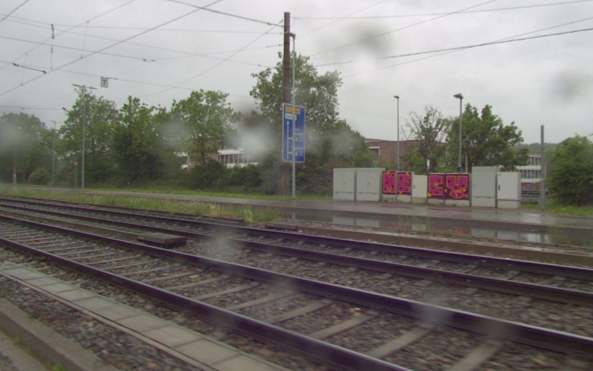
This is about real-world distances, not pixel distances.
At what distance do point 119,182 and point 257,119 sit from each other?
24.0 m

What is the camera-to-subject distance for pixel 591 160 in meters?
17.1

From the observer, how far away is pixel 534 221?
13.4m

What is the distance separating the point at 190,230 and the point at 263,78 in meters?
32.2

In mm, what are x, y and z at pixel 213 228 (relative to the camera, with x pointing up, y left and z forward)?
(-1130, 2248, 12728)

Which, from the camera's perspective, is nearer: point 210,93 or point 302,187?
point 302,187

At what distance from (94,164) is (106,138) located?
6377mm

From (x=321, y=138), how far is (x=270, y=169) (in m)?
6.27

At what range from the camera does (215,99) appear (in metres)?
49.7

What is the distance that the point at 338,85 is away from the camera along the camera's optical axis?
4570 cm

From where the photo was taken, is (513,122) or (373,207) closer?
(373,207)

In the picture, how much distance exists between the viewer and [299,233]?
11772 mm

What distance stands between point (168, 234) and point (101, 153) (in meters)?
61.3

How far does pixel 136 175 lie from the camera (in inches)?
2367

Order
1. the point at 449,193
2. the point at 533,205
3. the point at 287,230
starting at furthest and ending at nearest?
the point at 449,193
the point at 533,205
the point at 287,230

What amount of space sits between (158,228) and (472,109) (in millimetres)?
31805

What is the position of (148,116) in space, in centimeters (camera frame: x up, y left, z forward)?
(858, 1888, 5934)

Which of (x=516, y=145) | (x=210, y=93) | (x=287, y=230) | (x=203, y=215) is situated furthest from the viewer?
(x=210, y=93)

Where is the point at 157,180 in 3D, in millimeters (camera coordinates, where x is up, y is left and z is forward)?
(609, 16992, 57475)

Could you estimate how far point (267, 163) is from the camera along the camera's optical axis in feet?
156

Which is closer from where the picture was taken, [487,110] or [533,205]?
[533,205]

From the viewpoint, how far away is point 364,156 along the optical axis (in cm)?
5447

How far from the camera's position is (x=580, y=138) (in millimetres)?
18680
